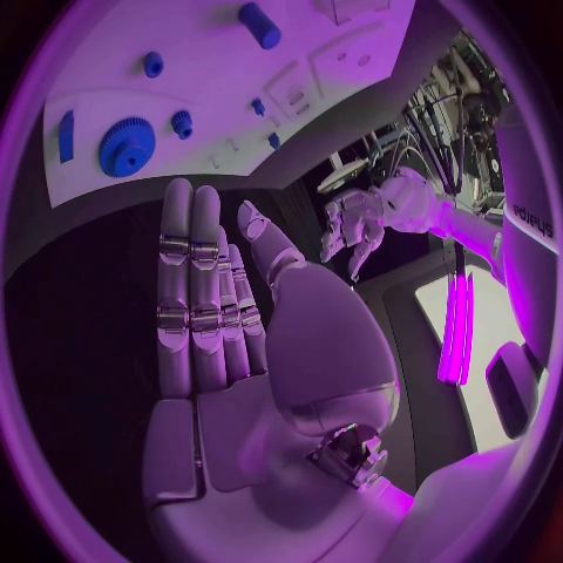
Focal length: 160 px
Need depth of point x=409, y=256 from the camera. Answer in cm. Point x=409, y=256 sits about 222.8cm away.
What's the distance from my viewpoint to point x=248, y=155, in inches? I'd estimate 11.4in.
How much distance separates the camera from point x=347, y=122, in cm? It's about 34.1cm away.
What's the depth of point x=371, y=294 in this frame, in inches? 96.4in, roughly.
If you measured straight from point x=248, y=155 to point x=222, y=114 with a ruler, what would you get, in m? Roughly 0.144m.
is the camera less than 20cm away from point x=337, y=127 No.
